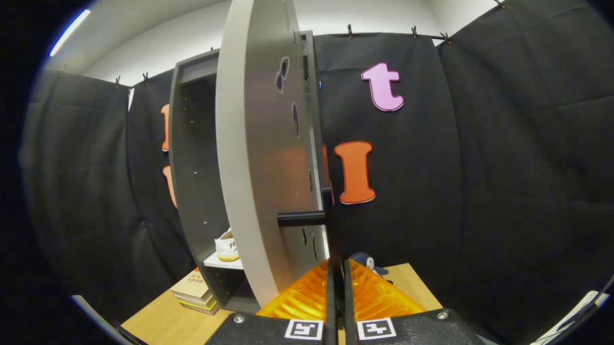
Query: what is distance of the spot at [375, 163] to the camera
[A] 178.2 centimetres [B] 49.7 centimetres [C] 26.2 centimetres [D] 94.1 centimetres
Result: D
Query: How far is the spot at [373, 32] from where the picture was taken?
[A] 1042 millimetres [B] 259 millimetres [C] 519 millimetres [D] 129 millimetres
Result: A
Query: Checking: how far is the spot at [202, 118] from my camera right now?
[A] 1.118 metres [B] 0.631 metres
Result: B
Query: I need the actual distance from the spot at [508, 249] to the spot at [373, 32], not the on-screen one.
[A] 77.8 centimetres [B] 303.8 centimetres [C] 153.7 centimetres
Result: C
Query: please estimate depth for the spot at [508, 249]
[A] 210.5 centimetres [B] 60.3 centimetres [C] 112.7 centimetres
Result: B
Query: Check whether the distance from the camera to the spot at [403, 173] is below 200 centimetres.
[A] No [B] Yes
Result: B
